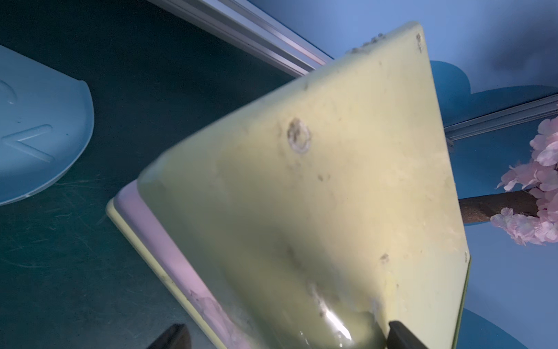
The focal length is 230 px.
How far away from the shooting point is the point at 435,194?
163mm

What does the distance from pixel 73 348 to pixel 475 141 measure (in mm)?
839

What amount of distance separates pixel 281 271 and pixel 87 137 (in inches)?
8.85

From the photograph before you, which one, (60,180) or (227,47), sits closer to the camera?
(60,180)

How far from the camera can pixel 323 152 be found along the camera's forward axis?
8.2 cm

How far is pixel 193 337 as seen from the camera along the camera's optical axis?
9.79 inches

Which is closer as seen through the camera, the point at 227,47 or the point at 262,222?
the point at 262,222

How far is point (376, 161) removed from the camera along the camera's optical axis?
4.14 inches

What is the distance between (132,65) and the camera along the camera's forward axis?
25.2cm

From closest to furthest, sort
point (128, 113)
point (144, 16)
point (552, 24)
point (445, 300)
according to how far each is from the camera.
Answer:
point (445, 300) < point (128, 113) < point (144, 16) < point (552, 24)

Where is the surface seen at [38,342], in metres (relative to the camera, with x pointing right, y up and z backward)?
(-0.187, -0.123, -0.183)

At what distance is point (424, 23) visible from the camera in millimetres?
325

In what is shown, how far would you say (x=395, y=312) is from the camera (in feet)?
0.36

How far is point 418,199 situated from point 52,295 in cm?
28.7

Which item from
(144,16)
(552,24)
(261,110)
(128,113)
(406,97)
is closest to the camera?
(261,110)

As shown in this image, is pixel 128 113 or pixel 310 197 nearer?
pixel 310 197

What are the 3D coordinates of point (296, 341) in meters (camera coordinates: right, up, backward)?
(0.007, -0.058, -0.082)

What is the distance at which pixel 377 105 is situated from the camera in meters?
0.11

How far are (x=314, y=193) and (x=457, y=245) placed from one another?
19.7cm

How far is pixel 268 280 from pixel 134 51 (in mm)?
277

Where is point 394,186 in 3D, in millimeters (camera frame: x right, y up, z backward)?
(60, -6, -117)

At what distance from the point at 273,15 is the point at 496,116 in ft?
1.91

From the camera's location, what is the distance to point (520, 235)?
1.331ft
